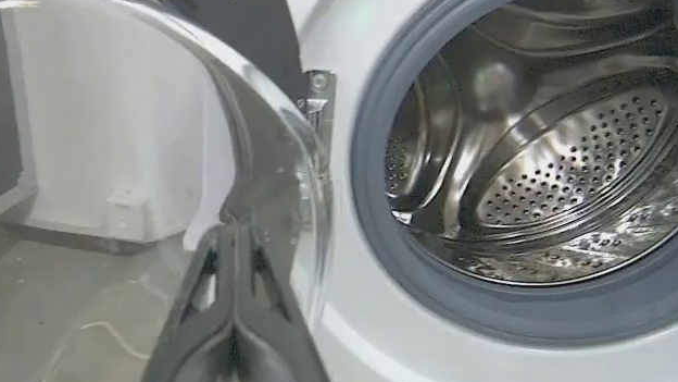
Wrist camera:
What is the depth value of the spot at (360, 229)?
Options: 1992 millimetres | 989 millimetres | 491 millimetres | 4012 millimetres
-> 491 millimetres
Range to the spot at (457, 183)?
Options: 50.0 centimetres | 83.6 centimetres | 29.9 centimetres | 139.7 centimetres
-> 83.6 centimetres
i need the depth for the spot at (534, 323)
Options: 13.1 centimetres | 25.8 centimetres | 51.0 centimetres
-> 51.0 centimetres
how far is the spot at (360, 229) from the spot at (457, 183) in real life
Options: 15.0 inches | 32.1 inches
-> 15.0 inches
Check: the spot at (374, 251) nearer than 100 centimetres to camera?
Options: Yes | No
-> Yes
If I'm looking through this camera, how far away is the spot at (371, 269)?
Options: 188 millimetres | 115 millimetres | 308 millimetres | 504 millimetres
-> 504 millimetres
